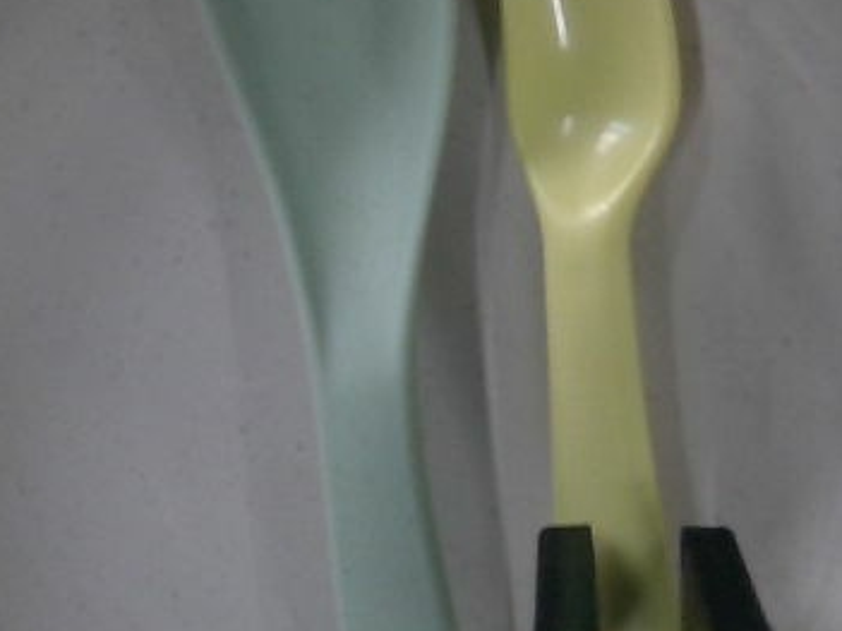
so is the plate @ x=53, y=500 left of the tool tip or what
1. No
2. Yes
2
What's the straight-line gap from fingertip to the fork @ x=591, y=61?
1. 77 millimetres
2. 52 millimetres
1
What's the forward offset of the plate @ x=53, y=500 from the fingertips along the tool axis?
14 millimetres
